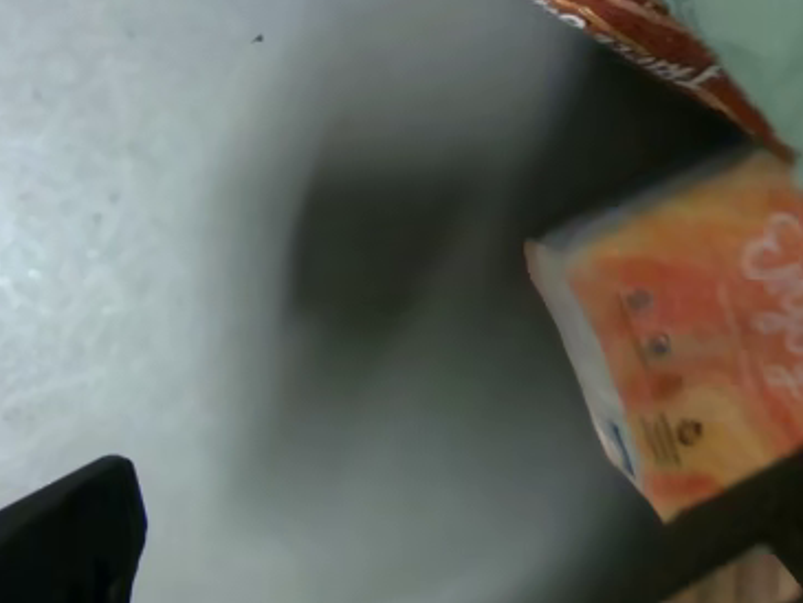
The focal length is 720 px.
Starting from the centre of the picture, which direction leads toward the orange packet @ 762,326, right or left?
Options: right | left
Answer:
right
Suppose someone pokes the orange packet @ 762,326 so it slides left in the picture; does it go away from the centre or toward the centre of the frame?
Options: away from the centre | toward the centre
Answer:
toward the centre
